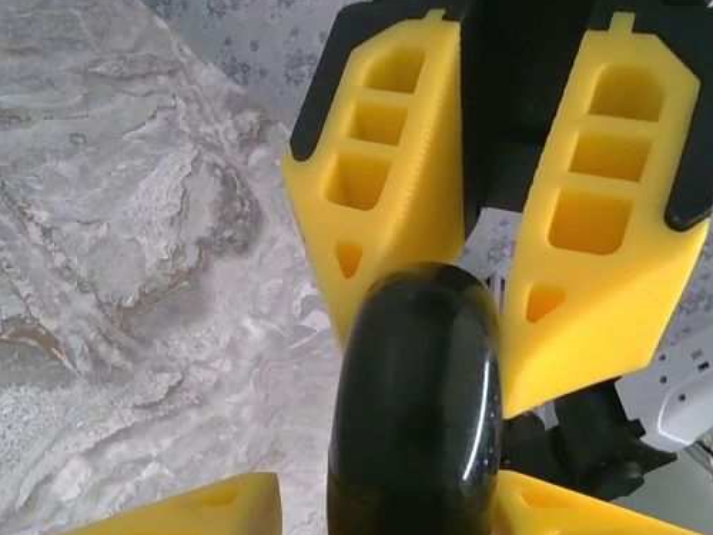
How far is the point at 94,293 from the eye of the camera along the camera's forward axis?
365mm

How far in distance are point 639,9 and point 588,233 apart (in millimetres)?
40

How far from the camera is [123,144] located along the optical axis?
0.462 meters

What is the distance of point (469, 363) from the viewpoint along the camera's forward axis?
72mm

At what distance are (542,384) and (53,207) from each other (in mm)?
382

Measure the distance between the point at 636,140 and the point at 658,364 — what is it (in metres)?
0.389

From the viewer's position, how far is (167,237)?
433mm

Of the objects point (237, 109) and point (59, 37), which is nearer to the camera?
point (59, 37)

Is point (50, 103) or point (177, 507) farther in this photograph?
point (50, 103)

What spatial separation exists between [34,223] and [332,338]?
0.239 m

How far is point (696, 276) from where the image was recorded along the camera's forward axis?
2.321 ft

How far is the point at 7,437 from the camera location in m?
0.283

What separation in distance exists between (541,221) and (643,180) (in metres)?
0.016

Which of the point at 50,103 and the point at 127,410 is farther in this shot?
the point at 50,103

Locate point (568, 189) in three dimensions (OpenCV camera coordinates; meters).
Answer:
(0.033, -0.012, 0.087)

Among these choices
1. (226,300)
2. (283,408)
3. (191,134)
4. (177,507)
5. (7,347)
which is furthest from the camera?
(191,134)

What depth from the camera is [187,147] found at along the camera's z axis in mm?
512

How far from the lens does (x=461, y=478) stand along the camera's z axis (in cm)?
6.6

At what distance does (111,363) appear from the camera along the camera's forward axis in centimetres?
34.3

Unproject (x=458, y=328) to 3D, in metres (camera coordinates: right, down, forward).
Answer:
(0.013, 0.008, 0.074)

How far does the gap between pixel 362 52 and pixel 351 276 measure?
45 millimetres

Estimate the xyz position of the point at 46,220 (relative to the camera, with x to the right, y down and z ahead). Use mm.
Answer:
(-205, -31, 374)

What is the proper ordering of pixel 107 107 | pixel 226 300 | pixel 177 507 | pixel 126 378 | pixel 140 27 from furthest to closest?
1. pixel 140 27
2. pixel 107 107
3. pixel 226 300
4. pixel 126 378
5. pixel 177 507
